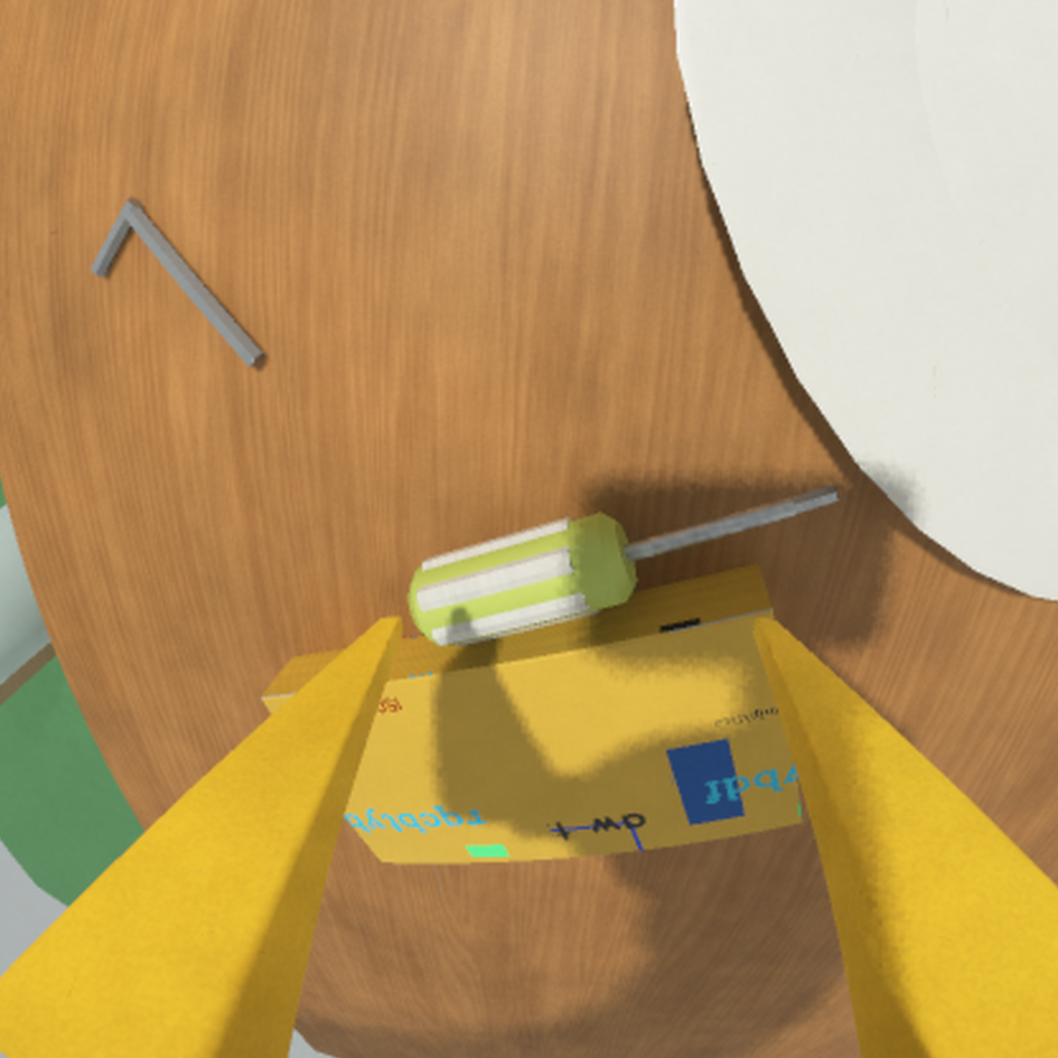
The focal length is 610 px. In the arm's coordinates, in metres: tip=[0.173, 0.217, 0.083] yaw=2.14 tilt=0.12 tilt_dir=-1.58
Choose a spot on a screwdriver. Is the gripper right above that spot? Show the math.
Screwdriver: pixel (558, 570)
Spot straight below the gripper: (591, 555)
Offset right in the picture ≈ -0.007 m
Offset up in the picture ≈ -0.004 m
Picture right, in the arm's axes = (cos(yaw), sin(yaw)) = (cos(2.14), sin(2.14)) = (-0.539, 0.842)
Picture up, in the arm's axes = (-sin(yaw), cos(yaw)) = (-0.842, -0.539)
Move = offset right · picture right + offset up · picture up = -0.007 · (-0.539, 0.842) + (-0.004) · (-0.842, -0.539) = (0.007, -0.004) m
New position = tip + move = (0.173, 0.217) + (0.007, -0.004) = (0.180, 0.213) m
Distance to move = √(0.007² + (-0.004)²) = 0.008 m
Lined up (within 0.02 m)? 0.008 < 0.02, so yes
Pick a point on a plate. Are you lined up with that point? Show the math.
Plate: pixel (1041, 212)
Spot straight below the gripper: (591, 555)
Offset right in the picture ≈ 0.101 m
Offset up in the picture ≈ 0.082 m
Picture right, in the arm's axes = (cos(yaw), sin(yaw)) = (cos(2.14), sin(2.14)) = (-0.539, 0.842)
Picture up, in the arm's axes = (-sin(yaw), cos(yaw)) = (-0.842, -0.539)
Move = offset right · picture right + offset up · picture up = 0.101 · (-0.539, 0.842) + 0.082 · (-0.842, -0.539) = (-0.123, 0.041) m
New position = tip + move = (0.173, 0.217) + (-0.123, 0.041) = (0.050, 0.258) m
Distance to move = √((-0.123)² + 0.041²) = 0.130 m
Lined up (within 0.02 m)? 0.130 ≥ 0.02, so no
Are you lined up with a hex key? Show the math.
Hex key: pixel (179, 273)
Spot straight below the gripper: (591, 555)
Offset right in the picture ≈ -0.107 m
Offset up in the picture ≈ 0.065 m
Picture right, in the arm's axes = (cos(yaw), sin(yaw)) = (cos(2.14), sin(2.14)) = (-0.539, 0.842)
Picture up, in the arm's axes = (-sin(yaw), cos(yaw)) = (-0.842, -0.539)
Move = offset right · picture right + offset up · picture up = -0.107 · (-0.539, 0.842) + 0.065 · (-0.842, -0.539) = (0.003, -0.125) m
New position = tip + move = (0.173, 0.217) + (0.003, -0.125) = (0.176, 0.092) m
Distance to move = √(0.003² + (-0.125)²) = 0.125 m
Lined up (within 0.02 m)? 0.125 ≥ 0.02, so no
